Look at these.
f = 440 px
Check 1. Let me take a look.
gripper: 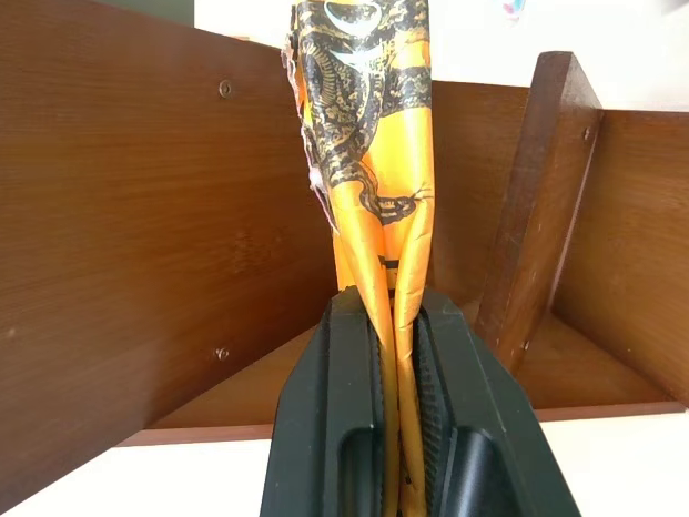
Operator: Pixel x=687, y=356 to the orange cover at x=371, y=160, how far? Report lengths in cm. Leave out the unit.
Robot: 28.2
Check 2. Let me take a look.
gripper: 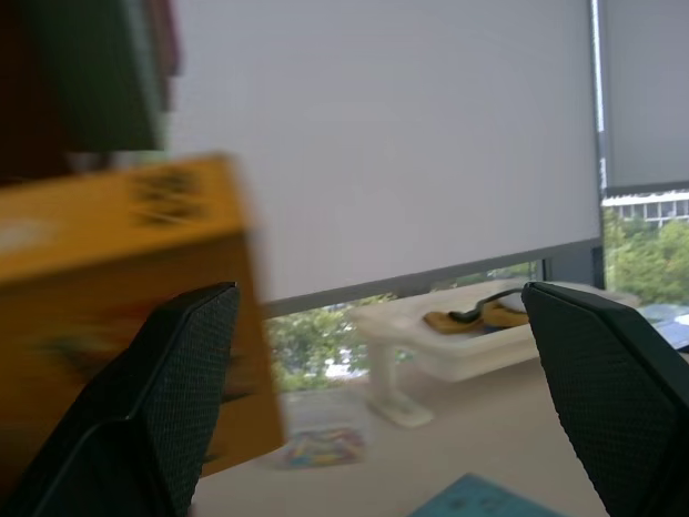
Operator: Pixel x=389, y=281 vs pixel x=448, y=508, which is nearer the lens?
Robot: pixel x=448, y=508
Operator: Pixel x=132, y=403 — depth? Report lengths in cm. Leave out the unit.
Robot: 5.9
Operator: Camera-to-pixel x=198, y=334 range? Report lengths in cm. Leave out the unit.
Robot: 7.8
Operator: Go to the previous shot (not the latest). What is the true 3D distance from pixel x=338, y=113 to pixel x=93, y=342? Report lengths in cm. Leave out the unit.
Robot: 14.0
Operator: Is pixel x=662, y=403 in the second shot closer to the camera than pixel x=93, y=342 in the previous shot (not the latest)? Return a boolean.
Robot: True
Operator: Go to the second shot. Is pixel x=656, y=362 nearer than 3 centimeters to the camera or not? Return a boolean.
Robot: False
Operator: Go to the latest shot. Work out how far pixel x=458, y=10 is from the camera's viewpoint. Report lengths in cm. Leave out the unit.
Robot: 81.5
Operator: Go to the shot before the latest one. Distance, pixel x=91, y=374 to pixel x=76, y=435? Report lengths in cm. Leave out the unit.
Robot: 2.6
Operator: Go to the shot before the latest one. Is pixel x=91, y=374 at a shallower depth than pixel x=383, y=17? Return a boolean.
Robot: False
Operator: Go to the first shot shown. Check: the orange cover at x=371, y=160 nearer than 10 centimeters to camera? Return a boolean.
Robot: True
